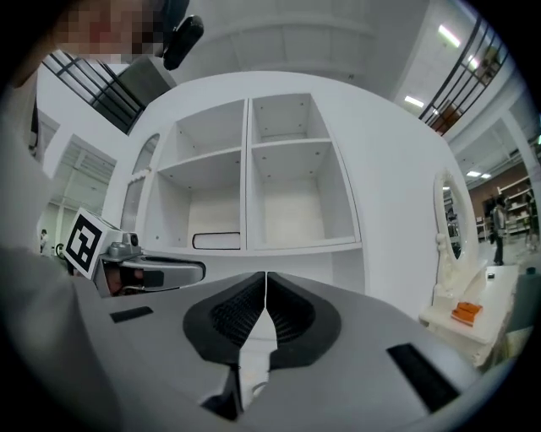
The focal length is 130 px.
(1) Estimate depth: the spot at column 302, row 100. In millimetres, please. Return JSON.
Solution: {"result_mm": 461}
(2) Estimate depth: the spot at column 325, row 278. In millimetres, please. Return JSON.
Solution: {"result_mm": 488}
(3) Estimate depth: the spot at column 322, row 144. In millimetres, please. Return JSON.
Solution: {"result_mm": 368}
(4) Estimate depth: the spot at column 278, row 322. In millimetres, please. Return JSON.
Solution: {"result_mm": 81}
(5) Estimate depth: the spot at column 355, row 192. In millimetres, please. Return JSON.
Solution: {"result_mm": 306}
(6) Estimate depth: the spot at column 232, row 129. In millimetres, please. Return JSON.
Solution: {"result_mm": 615}
